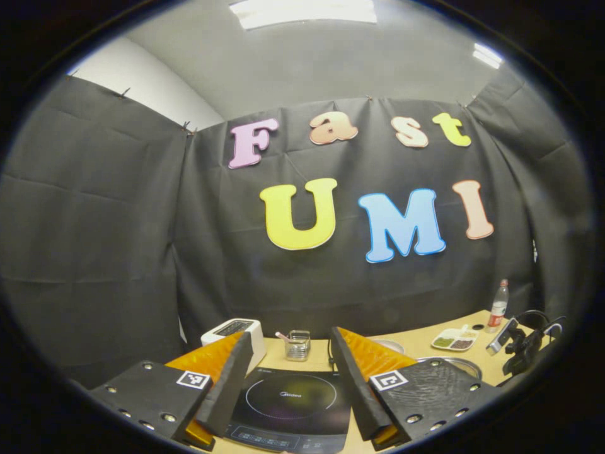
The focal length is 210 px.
Depth reading at the point at (279, 212)? Answer in a sentence. From where the picture was taken, the point at (279, 212) is about 915 millimeters away.
What is the Euclidean distance between the point at (231, 292) and the point at (450, 174)? Answer in a sentence. The distance separating the point at (231, 292) and the point at (450, 174) is roughly 1305 millimeters.
How much is the distance from the point at (279, 212) to the point at (351, 278)? Answer in a sentence. The Euclidean distance from the point at (279, 212) to the point at (351, 278) measures 461 millimeters.
Tell me how far it is between the point at (279, 212) and the point at (399, 166). Answer in a sentence. Between the point at (279, 212) and the point at (399, 166), the distance is 643 millimeters.
what depth is the point at (351, 278) at
Answer in a sentence. The point at (351, 278) appears at a camera distance of 820 millimeters.
What's the camera depth reading for the point at (399, 166)? Answer in a sentence. The distance between the lens and the point at (399, 166) is 874 millimeters.
From the camera, how far is the point at (231, 292)? Answer in a sentence. The point at (231, 292) has a depth from the camera of 886 millimeters.
